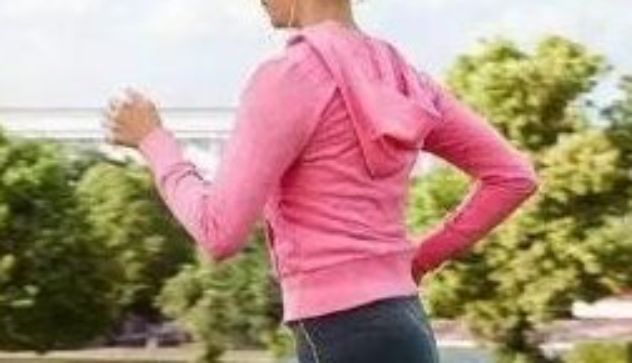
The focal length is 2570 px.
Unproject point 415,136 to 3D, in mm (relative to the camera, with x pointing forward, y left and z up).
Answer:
(6317, -244, 111)

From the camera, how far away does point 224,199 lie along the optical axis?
606 cm

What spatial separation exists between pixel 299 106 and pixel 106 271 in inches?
2338

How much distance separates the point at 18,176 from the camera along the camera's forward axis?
6214 centimetres

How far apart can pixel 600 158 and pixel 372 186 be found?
54629mm

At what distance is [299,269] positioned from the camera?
20.5 feet

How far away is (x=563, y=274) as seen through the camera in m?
59.9

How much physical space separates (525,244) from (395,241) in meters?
54.8

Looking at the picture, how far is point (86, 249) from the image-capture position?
6379cm

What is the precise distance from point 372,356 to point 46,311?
2232 inches

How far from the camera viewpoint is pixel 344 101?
20.4ft

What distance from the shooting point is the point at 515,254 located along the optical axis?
199 feet

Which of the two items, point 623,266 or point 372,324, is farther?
point 623,266

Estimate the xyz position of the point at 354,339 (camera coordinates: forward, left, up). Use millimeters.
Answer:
(6182, -94, -381)

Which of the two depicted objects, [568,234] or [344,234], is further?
[568,234]

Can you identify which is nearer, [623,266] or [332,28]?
[332,28]

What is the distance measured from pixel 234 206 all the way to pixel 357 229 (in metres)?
0.39

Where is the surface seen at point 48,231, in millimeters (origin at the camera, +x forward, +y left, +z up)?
(62789, 6537, -1228)

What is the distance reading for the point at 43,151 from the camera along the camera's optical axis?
6452 centimetres

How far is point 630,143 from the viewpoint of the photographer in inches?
2500

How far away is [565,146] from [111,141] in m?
55.1
